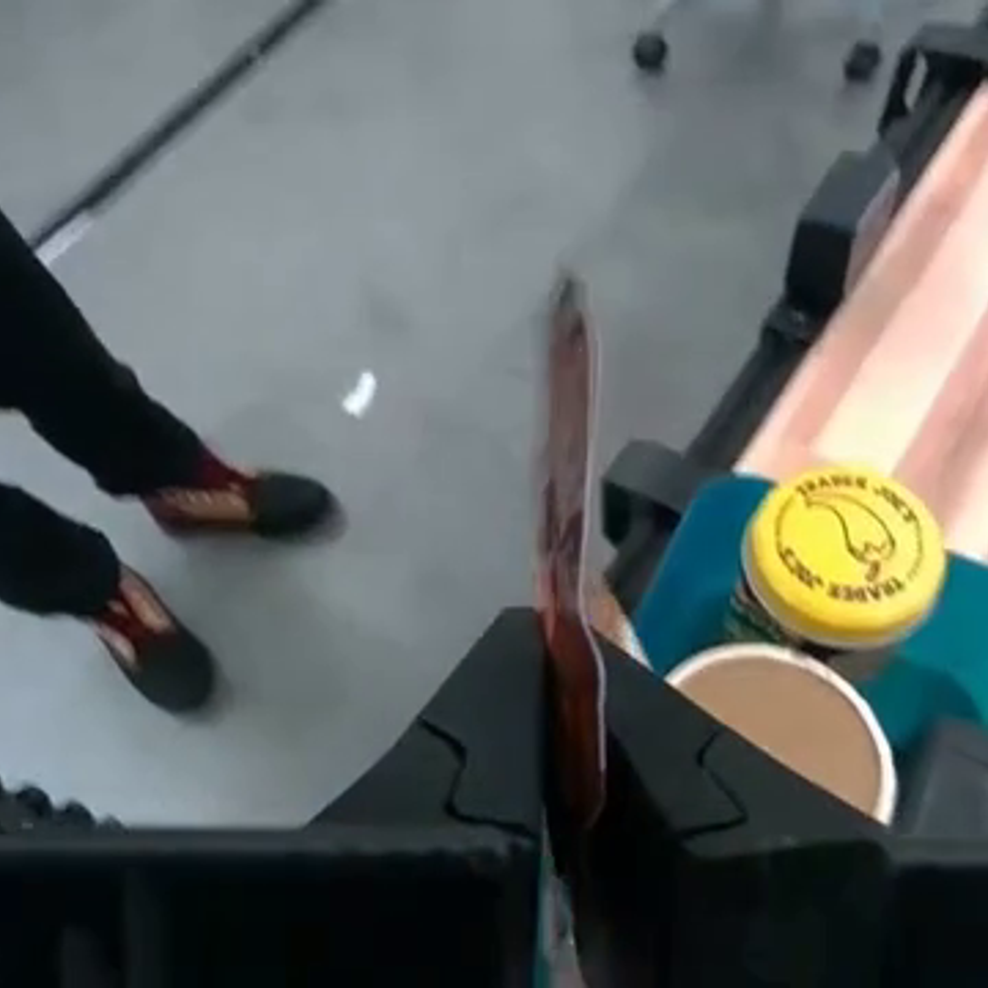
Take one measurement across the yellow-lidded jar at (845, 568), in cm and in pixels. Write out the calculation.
True span ≈ 5.0 cm
Opposite edges: (745, 535), (937, 600)
Span in pixels = √((937 − 745)² + (600 − 535)²) = 203 px
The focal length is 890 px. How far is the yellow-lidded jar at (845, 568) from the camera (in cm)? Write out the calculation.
Distance = focal length × true span / span in pixels = 890 × 5.0 / 203 = 21.9 cm
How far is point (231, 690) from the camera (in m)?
1.242
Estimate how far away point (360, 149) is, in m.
1.763
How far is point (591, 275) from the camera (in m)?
1.527
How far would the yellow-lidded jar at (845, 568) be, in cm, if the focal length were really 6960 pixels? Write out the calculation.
Distance = focal length × true span / span in pixels = 6960 × 5.0 / 203 = 171.4 cm
